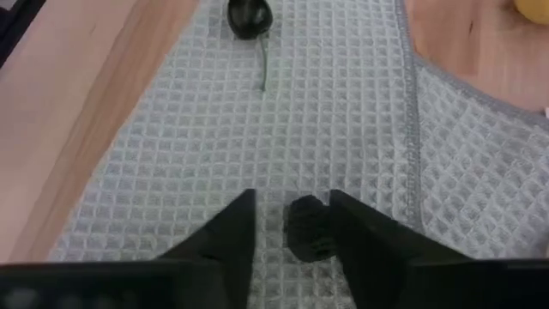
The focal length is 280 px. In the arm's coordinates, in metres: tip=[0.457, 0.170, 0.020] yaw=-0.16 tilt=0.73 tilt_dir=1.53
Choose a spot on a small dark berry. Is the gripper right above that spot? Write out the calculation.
Small dark berry: pixel (310, 227)
Where the gripper would land: (300, 204)
Error right in the image ≈ 0.004 m
Error up in the image ≈ -0.010 m
Image right, in the arm's axes = (cos(yaw), sin(yaw)) = (cos(-0.16), sin(-0.16)) = (0.987, -0.159)
Image up, in the arm's axes = (-sin(yaw), cos(yaw)) = (0.159, 0.987)
Move = error right * image right + error up * image up = 0.004 * (0.987, -0.159) + (-0.010) * (0.159, 0.987) = (0.002, -0.011) m
Goal = tip + move = (0.457, 0.170) + (0.002, -0.011) = (0.459, 0.159) m
Distance to move = sqrt(0.002^2 + (-0.011)^2) = 0.011 m
Lined up (within 0.02 m)? 0.011 < 0.02, so yes
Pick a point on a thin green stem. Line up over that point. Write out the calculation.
Thin green stem: pixel (265, 69)
Where the gripper would land: (300, 204)
Error right in the image ≈ -0.017 m
Error up in the image ≈ 0.073 m
Image right, in the arm's axes = (cos(yaw), sin(yaw)) = (cos(-0.16), sin(-0.16)) = (0.987, -0.159)
Image up, in the arm's axes = (-sin(yaw), cos(yaw)) = (0.159, 0.987)
Move = error right * image right + error up * image up = -0.017 * (0.987, -0.159) + 0.073 * (0.159, 0.987) = (-0.005, 0.075) m
Goal = tip + move = (0.457, 0.170) + (-0.005, 0.075) = (0.452, 0.245) m
Distance to move = sqrt((-0.005)^2 + 0.075^2) = 0.075 m
Already lined up (within 0.02 m)? 0.075 >= 0.02, so no
